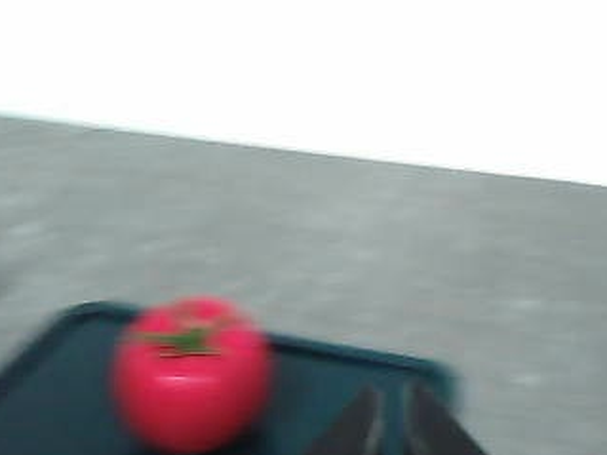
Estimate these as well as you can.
The depth of the tomato at pixel [191, 374] is 43.7 cm.
The camera is separated from the spot at [219, 31] by 77.8 cm.
Measured from the camera, the farther of the spot at [482, 103] and the spot at [516, 368] is the spot at [482, 103].
The tomato at pixel [191, 374] lies at a distance from the tray at pixel [33, 450] of about 10.8 cm.
The z-distance from the camera to the tray at pixel [33, 450] is 48.1 cm.
As far as I can tell, the spot at [261, 147] is 81.6 cm from the camera.
The distance from the camera to the spot at [567, 16] is 66.6 cm.
